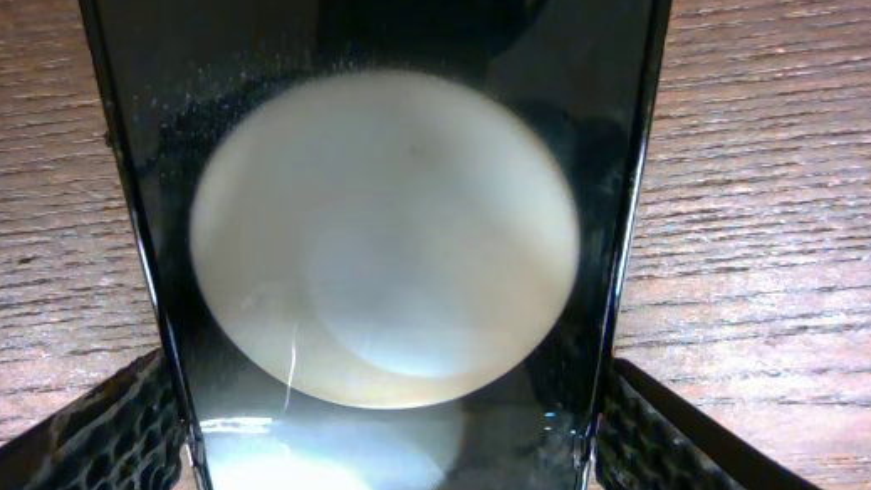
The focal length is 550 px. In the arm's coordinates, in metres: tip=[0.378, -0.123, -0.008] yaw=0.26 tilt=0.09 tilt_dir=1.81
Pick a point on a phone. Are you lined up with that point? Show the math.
Phone: at (375, 51)
Spot straight below the gripper: (395, 385)
Offset right in the picture ≈ -0.003 m
Offset up in the picture ≈ 0.058 m
Picture right, in the arm's axes = (cos(yaw), sin(yaw)) = (cos(0.26), sin(0.26)) = (0.966, 0.257)
Picture up, in the arm's axes = (-sin(yaw), cos(yaw)) = (-0.257, 0.966)
Move = offset right × picture right + offset up × picture up = -0.003 × (0.966, 0.257) + 0.058 × (-0.257, 0.966) = (-0.018, 0.055) m
Target = tip + move = (0.378, -0.123) + (-0.018, 0.055) = (0.360, -0.068) m
Length of the move = √((-0.018)² + 0.055²) = 0.058 m
Lined up (within 0.02 m)? 0.058 ≥ 0.02, so no
